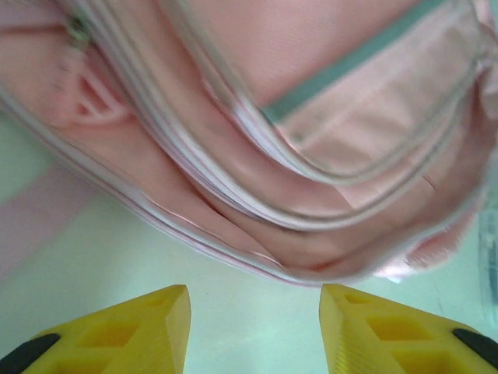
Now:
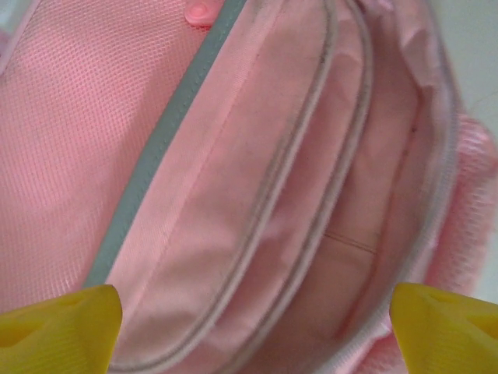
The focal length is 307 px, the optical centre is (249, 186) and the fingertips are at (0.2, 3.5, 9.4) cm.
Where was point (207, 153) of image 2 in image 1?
[410, 63]
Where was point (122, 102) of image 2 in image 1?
out of view
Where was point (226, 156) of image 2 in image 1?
[418, 74]
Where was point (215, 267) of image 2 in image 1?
[394, 134]
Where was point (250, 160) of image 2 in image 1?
[430, 87]
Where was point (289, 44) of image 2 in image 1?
[460, 41]
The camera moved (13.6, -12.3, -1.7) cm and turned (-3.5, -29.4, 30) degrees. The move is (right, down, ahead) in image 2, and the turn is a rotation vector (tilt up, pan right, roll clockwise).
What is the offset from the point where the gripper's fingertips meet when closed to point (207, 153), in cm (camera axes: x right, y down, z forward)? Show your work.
Same point in image 1: (410, 63)
Lens distortion: small
Without the rotation = (410, 63) rotated by (3.5, 29.4, -30) degrees = (555, -181)
Disparity in x = 555 - 207 = 348 px
Pixels from centre = 555 - 249 = 306 px
Depth = (focal length · move right - pixels from centre · move ahead) / disparity = (307 · 13.6 - 306 · (-1.7)) / 348 = (4175.2 - (-520.2)) / 348 = 4695.4 / 348 = 13.5 cm
Right of the camera = (x - centre x) · depth / focal length = (207 - 249) · 13.5 / 307 = -1.8 cm
Down from the camera = (y - centre y) · depth / focal length = (153 - 186) · 13.5 / 307 = -1.5 cm
From the fingertips = (right, down, depth) - fingertips = (-1.8, -1.5, 13.5) - (0.2, 3.5, 9.4) = (-2.0, -5.0, 4.1) cm
Would closing now pinch that exact spot? no
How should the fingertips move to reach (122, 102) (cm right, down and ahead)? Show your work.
Same point in image 1: out of view, so can't triangulate
Estimated depth ≈ 14.5 cm
Right of the camera = (x - centre x) · depth / focal length = (122 - 249) · 14.5 / 307 = -6.0 cm
Down from the camera = (y - centre y) · depth / focal length = (102 - 186) · 14.5 / 307 = -4.0 cm
From the fingertips = (right, down, depth) - fingertips = (-6.0, -4.0, 14.5) - (0.2, 3.5, 9.4) = (-6.2, -7.5, 5.1) cm
Would closing now pinch that exact spot? no
